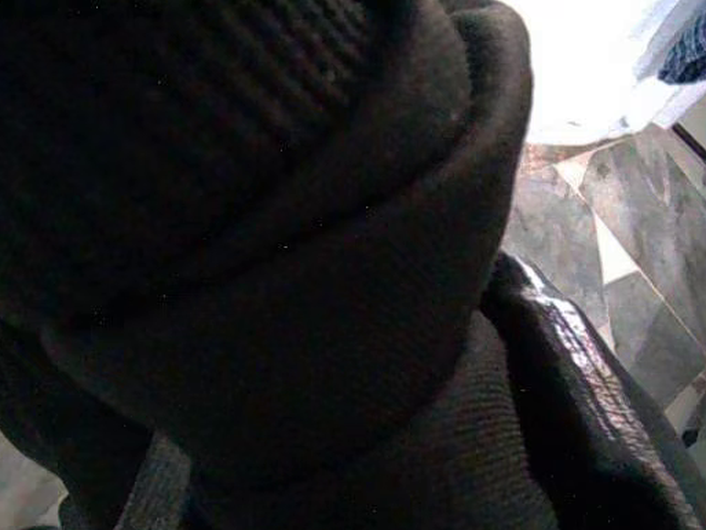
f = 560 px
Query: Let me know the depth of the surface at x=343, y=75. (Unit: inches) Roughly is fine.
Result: 2
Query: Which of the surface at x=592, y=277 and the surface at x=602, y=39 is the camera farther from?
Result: surface at x=592, y=277
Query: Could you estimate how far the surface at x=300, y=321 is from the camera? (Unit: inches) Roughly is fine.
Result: 2
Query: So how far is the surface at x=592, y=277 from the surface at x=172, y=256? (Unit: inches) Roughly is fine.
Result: 40
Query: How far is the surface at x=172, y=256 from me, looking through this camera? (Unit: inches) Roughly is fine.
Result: 2
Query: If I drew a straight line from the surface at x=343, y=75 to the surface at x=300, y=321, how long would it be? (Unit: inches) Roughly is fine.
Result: 1
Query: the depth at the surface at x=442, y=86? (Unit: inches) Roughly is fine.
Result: 2
